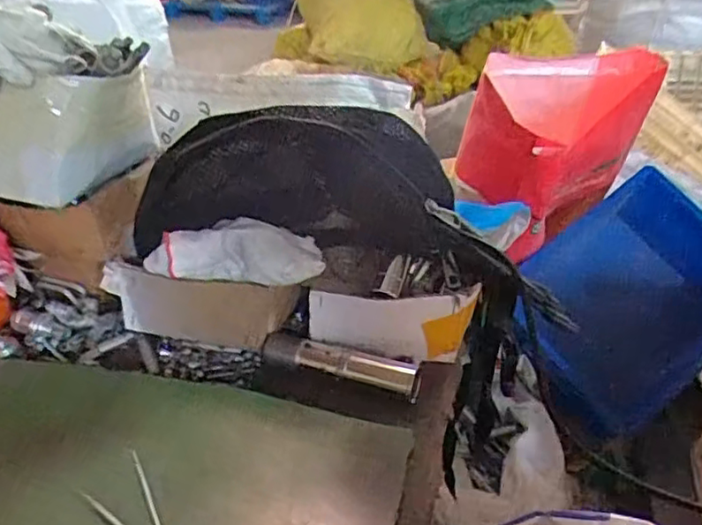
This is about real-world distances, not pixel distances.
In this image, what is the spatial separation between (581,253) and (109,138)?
0.812 metres

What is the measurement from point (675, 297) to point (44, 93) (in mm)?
1001

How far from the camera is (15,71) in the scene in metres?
0.427

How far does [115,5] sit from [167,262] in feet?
3.888

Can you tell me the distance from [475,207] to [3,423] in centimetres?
57.7

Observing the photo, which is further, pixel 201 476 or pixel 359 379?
pixel 359 379

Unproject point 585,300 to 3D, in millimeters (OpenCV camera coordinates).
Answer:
(385, 63, 1026)

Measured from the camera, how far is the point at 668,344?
1.018 m

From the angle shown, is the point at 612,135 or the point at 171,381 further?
the point at 612,135

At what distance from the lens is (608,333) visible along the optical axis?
1.001m

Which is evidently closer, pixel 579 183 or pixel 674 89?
pixel 579 183

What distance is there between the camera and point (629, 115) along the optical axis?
37.57 inches

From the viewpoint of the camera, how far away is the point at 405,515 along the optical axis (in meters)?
0.381

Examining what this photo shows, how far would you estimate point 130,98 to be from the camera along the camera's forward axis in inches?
19.45

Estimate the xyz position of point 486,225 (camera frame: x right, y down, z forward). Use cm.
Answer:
(18.3, -5.0, 85.1)

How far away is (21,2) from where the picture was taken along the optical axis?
126.2 cm

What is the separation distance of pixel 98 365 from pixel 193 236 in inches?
4.91

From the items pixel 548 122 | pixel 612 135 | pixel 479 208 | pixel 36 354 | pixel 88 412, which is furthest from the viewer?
pixel 548 122

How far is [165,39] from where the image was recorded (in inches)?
63.28

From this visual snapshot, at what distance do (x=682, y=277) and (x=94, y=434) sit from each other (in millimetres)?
999

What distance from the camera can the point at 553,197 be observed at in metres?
0.950

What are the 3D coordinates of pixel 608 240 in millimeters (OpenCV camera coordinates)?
(445, -38, 1078)

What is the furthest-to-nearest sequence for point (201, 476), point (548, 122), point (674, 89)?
point (674, 89), point (548, 122), point (201, 476)
